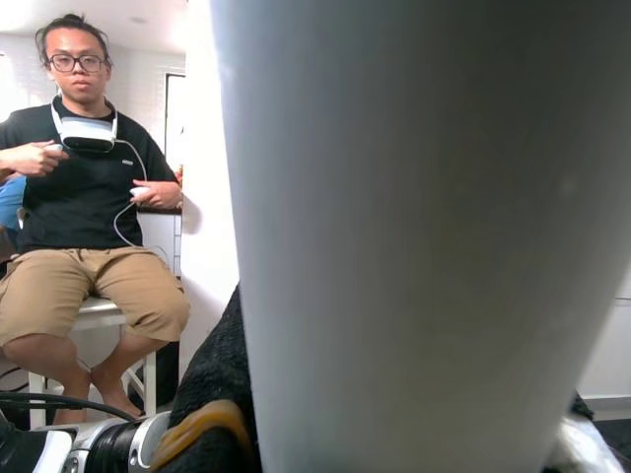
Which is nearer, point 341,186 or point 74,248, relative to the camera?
point 341,186

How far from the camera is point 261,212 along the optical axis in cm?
6.6

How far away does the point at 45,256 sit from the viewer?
3.619ft

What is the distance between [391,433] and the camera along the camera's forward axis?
0.209ft

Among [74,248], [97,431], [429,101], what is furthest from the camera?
[74,248]

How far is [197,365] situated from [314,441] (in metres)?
0.026

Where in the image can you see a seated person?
(84, 216)

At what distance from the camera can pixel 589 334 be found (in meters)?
0.061

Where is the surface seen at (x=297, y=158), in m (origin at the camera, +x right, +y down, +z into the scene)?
(-0.003, -0.011, 0.057)

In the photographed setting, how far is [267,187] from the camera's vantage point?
0.063 meters

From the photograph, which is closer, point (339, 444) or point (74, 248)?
point (339, 444)

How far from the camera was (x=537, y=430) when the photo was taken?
6.5 centimetres

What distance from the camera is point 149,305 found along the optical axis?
116.0cm

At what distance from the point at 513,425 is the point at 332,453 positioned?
0.029m

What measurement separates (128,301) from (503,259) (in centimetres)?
125.9

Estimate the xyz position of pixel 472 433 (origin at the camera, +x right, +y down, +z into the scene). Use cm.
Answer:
(2.5, 3.2, 6.3)

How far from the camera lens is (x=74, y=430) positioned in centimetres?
32.0
